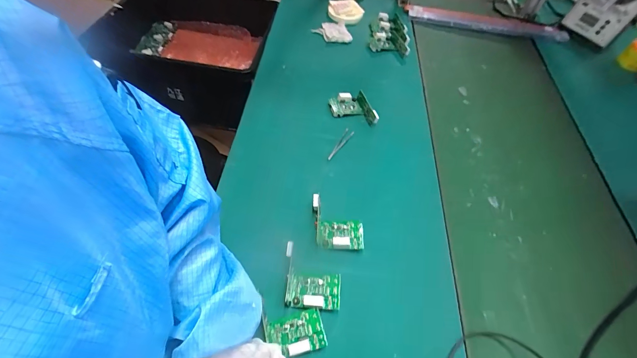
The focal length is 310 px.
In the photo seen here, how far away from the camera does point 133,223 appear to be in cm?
24.2

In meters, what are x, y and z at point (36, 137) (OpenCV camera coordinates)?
(-0.152, -0.022, 0.169)

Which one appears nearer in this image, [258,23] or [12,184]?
[12,184]

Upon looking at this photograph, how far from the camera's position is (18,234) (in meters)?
0.160

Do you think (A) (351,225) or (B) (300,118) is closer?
(A) (351,225)

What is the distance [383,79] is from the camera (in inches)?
31.66

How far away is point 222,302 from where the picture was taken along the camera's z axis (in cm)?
36.4

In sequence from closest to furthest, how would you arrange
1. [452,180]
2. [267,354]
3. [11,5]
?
[11,5] < [267,354] < [452,180]

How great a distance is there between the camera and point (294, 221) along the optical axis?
0.627 metres

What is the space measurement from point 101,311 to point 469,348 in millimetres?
509

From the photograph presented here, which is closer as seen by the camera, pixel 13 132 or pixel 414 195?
pixel 13 132

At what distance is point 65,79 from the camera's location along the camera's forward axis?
0.547 ft

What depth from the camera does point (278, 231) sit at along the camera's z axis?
610mm

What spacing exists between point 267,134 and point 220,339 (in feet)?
1.509

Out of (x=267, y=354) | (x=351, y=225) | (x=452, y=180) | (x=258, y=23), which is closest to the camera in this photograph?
(x=267, y=354)

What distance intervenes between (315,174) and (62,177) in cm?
51.9

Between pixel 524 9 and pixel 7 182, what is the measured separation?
1305 mm

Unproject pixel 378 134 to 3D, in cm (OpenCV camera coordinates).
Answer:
(13.6, -10.1, 70.6)

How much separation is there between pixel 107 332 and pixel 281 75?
70.6 cm

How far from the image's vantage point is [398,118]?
0.704 metres

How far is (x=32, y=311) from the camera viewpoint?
0.168m

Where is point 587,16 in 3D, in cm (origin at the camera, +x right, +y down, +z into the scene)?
(78.0, -47.1, 90.9)

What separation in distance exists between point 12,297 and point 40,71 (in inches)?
4.59
